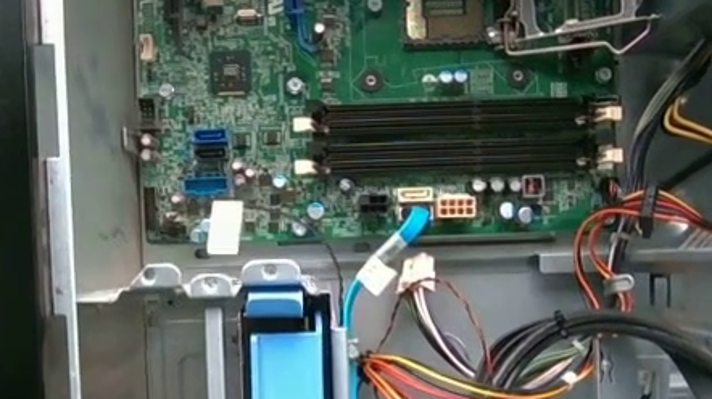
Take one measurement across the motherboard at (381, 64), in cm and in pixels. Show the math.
Actual span ≈ 24.3 cm
Edge pixels: (137, 64), (614, 64)
Span in pixels = 614 - 137 = 477 px
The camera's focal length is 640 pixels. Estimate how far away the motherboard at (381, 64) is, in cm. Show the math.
Depth = focal length · actual span / span in pixels = 640 · 24.3 / 477 = 32.6 cm
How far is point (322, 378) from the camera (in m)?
0.192
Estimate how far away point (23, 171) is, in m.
0.171
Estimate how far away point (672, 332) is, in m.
0.253
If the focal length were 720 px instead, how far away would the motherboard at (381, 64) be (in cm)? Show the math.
Depth = focal length · actual span / span in pixels = 720 · 24.3 / 477 = 36.7 cm
